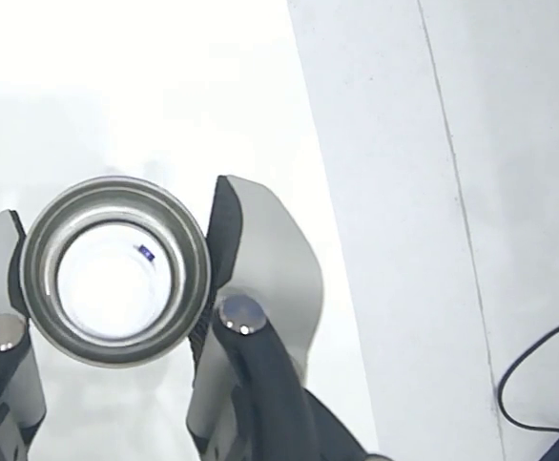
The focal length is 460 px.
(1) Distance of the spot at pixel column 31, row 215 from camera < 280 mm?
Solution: yes
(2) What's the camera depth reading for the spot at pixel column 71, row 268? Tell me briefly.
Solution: 89 mm from the camera.
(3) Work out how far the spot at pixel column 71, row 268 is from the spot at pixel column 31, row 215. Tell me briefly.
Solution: roughly 103 mm
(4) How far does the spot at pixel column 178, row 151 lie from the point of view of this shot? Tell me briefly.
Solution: 191 mm or so.
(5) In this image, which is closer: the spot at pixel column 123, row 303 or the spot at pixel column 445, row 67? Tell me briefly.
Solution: The spot at pixel column 123, row 303.
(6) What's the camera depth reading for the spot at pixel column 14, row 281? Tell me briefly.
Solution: Approximately 91 mm.
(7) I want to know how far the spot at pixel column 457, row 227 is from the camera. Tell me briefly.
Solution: Around 942 mm.
